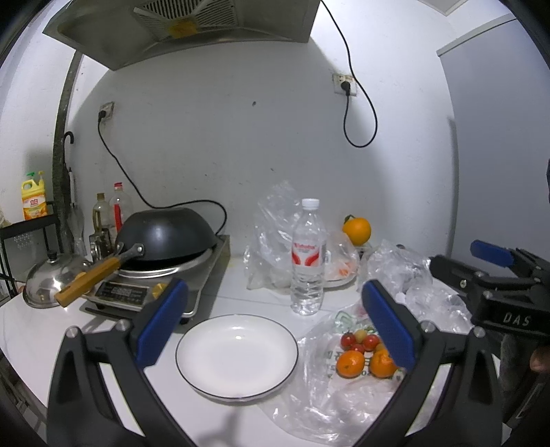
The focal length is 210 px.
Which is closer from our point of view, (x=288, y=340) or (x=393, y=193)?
(x=288, y=340)

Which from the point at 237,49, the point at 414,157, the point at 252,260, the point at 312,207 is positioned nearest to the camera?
the point at 312,207

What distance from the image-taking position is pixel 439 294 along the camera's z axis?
290mm

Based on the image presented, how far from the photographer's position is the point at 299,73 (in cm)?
62.5

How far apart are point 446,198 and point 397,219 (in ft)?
1.016

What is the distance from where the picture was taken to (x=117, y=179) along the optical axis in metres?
0.676

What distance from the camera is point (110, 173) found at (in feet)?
2.196

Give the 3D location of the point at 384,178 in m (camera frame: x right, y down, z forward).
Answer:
(0.416, -0.162, 0.700)

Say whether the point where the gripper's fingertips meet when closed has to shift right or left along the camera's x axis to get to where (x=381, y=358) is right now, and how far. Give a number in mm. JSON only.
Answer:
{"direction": "right", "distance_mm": 147}

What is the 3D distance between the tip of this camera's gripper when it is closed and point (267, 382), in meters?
0.196

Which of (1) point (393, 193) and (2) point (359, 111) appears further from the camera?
(1) point (393, 193)

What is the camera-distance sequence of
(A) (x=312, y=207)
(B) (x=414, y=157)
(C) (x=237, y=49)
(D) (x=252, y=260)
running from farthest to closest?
(B) (x=414, y=157) → (C) (x=237, y=49) → (D) (x=252, y=260) → (A) (x=312, y=207)

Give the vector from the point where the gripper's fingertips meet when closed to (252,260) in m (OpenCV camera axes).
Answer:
(-0.050, 0.055, 0.353)

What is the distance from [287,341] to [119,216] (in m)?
0.636

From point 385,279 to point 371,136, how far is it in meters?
0.553

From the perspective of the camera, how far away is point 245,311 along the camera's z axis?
1.348ft

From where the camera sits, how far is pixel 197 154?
2.213ft

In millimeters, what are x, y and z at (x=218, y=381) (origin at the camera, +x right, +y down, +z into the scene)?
(-75, 214, 217)

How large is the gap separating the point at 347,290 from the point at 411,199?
51.3 centimetres

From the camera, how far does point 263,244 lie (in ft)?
1.554

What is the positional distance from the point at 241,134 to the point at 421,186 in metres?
0.735

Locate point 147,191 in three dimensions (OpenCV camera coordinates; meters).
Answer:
(-0.477, -0.117, 0.693)

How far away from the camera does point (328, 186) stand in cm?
70.3

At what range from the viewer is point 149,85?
0.610m

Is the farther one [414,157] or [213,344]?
[414,157]

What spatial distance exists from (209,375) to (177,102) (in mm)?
818

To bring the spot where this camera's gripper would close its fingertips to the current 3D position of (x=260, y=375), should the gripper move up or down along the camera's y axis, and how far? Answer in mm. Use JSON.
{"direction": "down", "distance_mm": 176}
